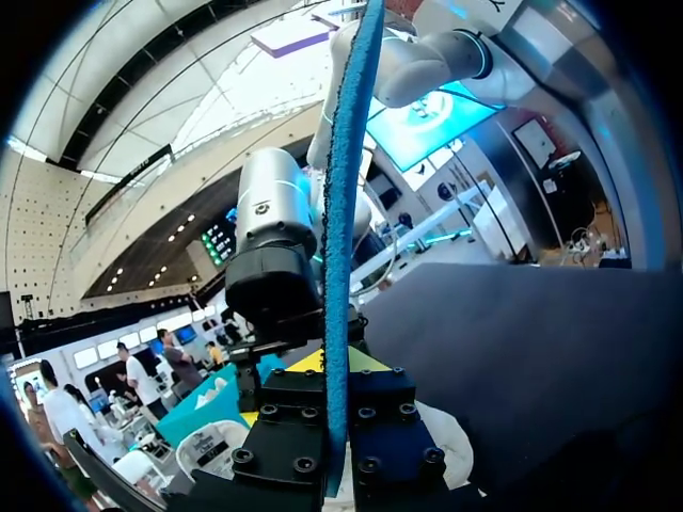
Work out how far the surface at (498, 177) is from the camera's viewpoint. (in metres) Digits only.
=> 1.359
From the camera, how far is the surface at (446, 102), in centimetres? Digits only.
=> 105.8
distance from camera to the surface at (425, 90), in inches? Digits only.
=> 10.9
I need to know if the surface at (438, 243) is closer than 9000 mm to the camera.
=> Yes.
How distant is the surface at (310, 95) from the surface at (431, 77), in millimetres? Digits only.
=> 6336
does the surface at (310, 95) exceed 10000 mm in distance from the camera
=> No.
